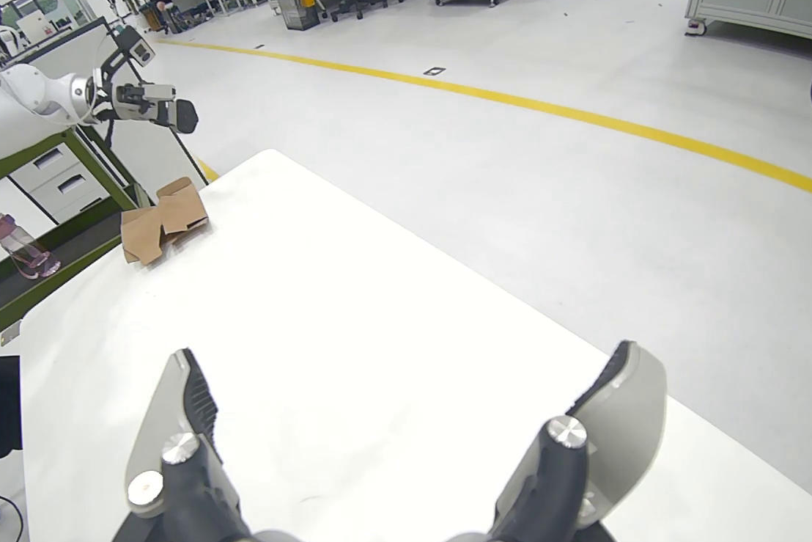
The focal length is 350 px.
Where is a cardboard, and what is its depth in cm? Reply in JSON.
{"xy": [179, 211], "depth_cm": 61.0}
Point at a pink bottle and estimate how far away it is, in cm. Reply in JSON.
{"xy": [36, 262], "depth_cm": 85.6}
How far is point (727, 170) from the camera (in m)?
1.271
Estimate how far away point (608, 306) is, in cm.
104.9
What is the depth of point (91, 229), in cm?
103.3
